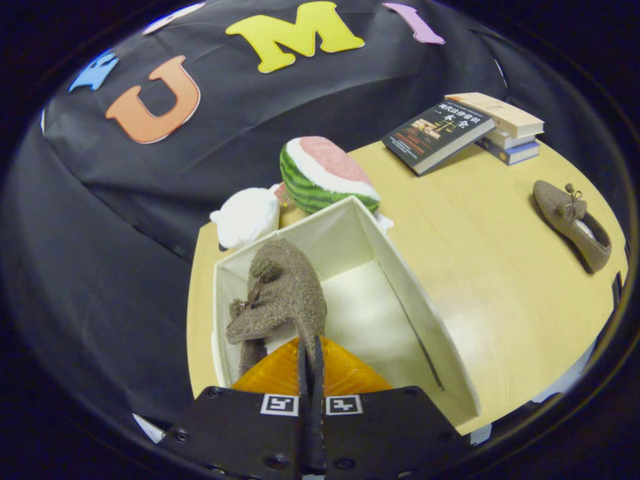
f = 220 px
Question: Please compare the spot at pixel 385,319 and the spot at pixel 308,345 and say which is nearer to the camera.
Answer: the spot at pixel 308,345

Question: How far from the spot at pixel 353,104 is the plush watermelon slice near 327,175? A rough figure will do.
Answer: 44 cm

Question: How far are the spot at pixel 429,253 and the spot at pixel 308,345 from each other? A rough figure will do.
Answer: 27 cm

Question: What's the camera's distance to the spot at pixel 429,253? A rough figure will do.
Answer: 32 cm

Question: Could you figure out which of the spot at pixel 246,178 and the plush watermelon slice near 327,175 is farther away?
Answer: the spot at pixel 246,178

Question: Verify: the spot at pixel 219,231 has smaller depth from the camera than the spot at pixel 353,104. (Y/N)
Answer: Y

Question: How far apart are the spot at pixel 385,319 and the spot at pixel 219,231 in real space, point to point? A rough figure will do.
Answer: 39 cm

